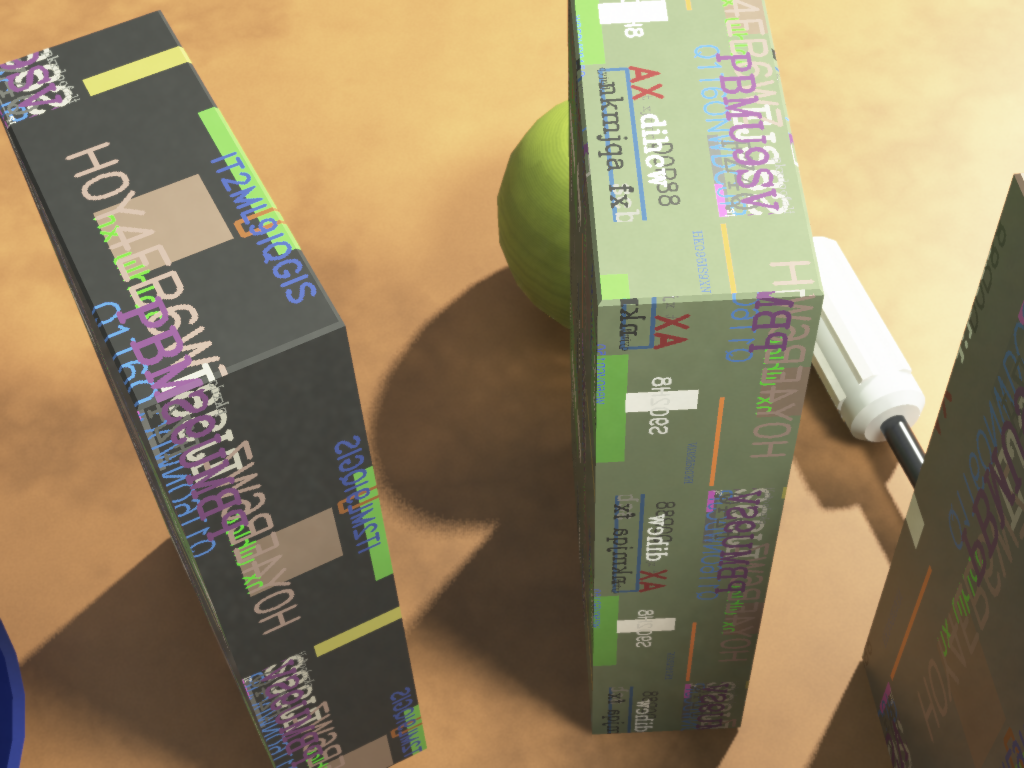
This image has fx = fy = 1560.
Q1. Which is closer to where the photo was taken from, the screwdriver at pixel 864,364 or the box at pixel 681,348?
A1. The box.

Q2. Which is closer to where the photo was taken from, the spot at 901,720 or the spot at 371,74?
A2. The spot at 901,720.

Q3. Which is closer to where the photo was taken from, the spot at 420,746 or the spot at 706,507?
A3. The spot at 706,507.

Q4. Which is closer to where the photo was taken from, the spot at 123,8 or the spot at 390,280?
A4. The spot at 390,280.

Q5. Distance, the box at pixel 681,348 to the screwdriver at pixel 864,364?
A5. About 18.6 cm.

